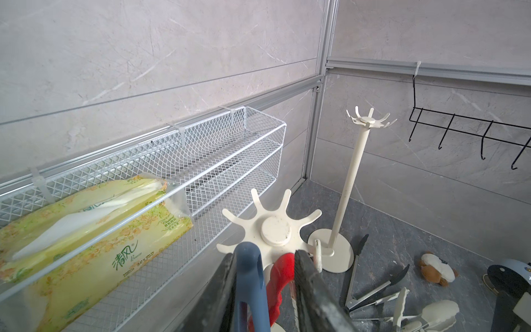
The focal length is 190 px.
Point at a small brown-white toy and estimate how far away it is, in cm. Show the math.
Position in the image: (437, 272)
Endpoints: (430, 281), (443, 260)
Span in pixels = sqrt((443 - 430)^2 + (281 - 260)^2) = 25 px
Real span ≈ 6.9 cm
Depth = focal length * real span / span in pixels = 190 * 6.9 / 25 = 52.4 cm
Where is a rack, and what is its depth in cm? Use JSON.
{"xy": [454, 115], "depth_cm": 52.2}
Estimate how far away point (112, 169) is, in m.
0.227
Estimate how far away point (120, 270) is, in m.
0.154
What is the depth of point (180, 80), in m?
0.286
